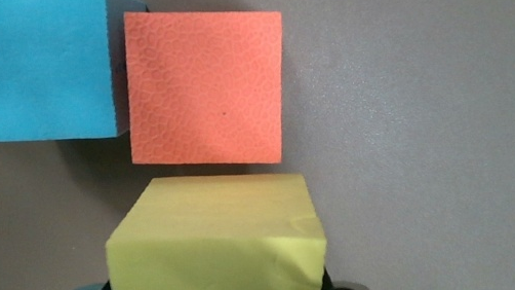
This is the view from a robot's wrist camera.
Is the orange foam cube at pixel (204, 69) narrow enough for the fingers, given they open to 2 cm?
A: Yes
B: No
B
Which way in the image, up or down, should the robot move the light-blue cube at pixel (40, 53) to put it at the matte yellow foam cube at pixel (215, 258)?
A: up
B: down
B
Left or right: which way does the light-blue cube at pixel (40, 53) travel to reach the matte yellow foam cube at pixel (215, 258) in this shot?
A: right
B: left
A
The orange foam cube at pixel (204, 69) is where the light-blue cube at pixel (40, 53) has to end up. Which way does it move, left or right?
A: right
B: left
A
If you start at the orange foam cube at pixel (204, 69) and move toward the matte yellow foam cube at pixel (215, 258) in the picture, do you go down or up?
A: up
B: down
B
